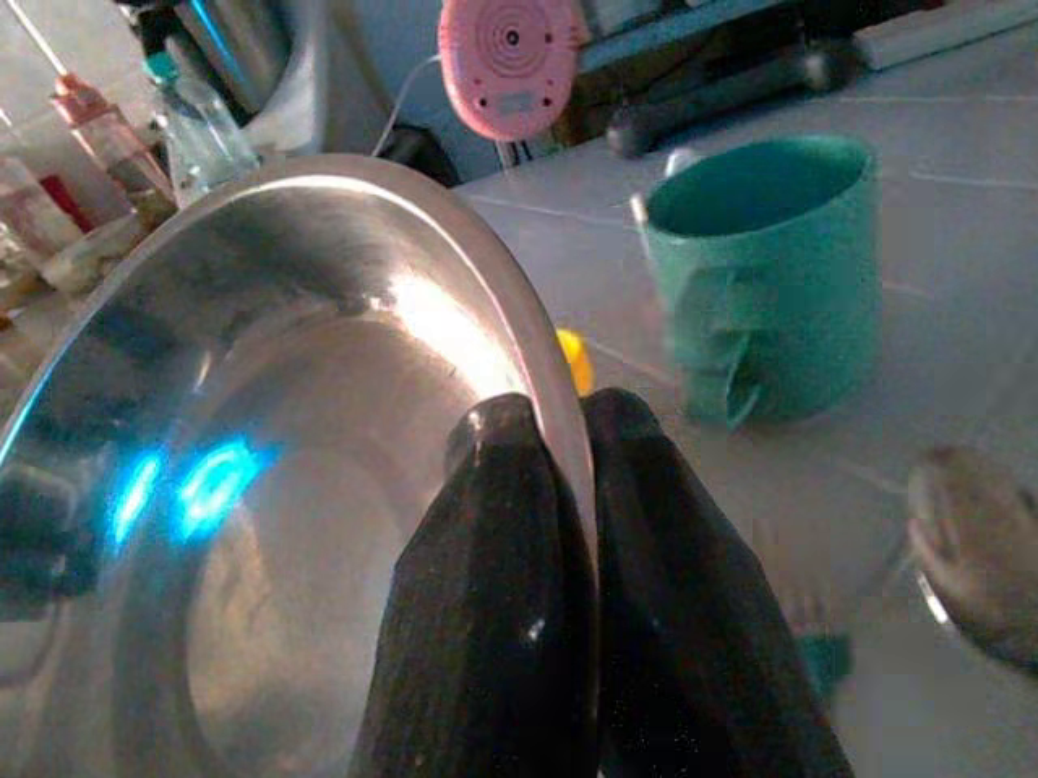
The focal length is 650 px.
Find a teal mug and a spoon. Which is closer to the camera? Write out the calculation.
Teal mug: pixel (763, 292), depth ≈ 21.1 cm
Spoon: pixel (973, 553), depth ≈ 18.6 cm
Comparison: 18.6 < 21.1
Answer: spoon
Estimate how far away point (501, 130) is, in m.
0.59
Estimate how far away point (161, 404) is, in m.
0.17
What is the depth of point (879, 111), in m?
0.46
